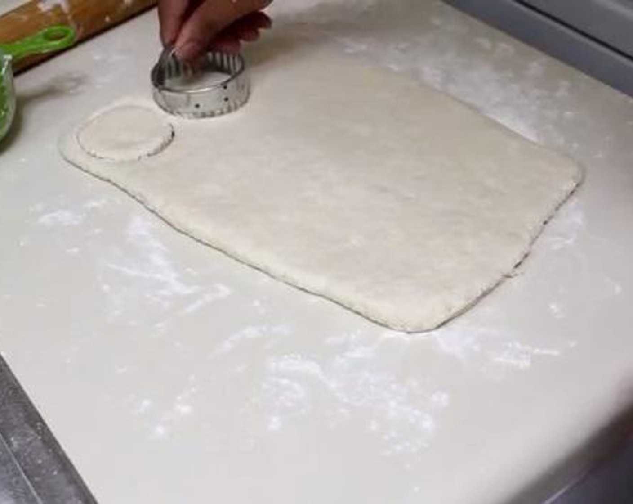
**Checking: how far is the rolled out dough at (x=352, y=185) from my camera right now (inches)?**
44.8 inches

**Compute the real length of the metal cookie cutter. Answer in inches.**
2.8 inches

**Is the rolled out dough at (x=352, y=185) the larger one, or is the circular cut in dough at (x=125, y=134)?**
the rolled out dough

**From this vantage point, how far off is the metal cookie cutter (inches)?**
48.5 inches

